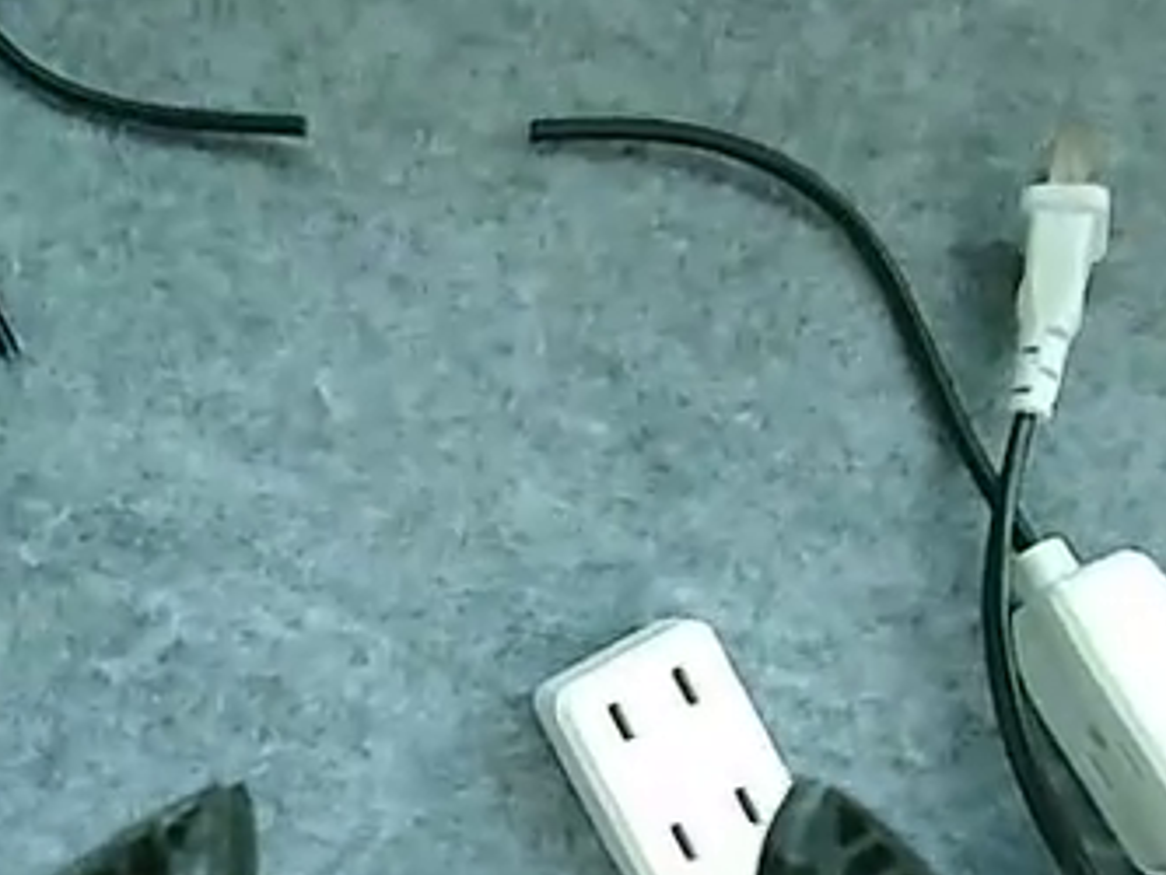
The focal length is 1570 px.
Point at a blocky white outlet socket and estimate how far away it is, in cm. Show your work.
Position in the image: (674, 778)
Edges: (601, 836), (774, 743)
Size in the image = sqrt((774 - 601)^2 + (836 - 743)^2) = 196 px
Actual size: about 3.2 cm
Depth = focal length * actual size / size in the image = 1570 * 3.2 / 196 = 25.6 cm
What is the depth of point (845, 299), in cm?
29.3
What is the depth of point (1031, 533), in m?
0.279
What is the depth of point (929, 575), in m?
0.285
